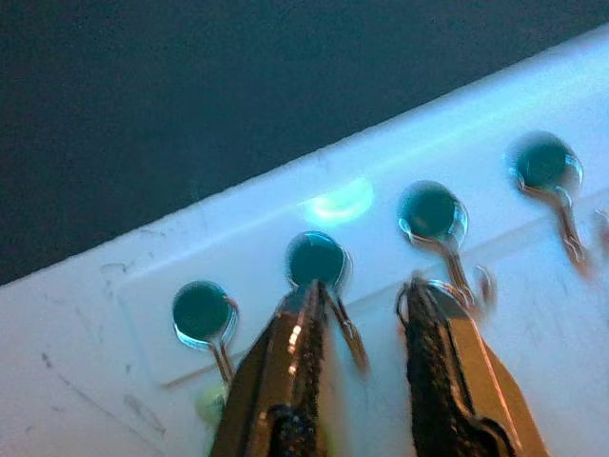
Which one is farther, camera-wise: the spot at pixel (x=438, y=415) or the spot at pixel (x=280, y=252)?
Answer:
spot at pixel (x=280, y=252)
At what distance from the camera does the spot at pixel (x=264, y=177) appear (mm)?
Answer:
144
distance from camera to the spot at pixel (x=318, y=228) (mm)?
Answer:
139
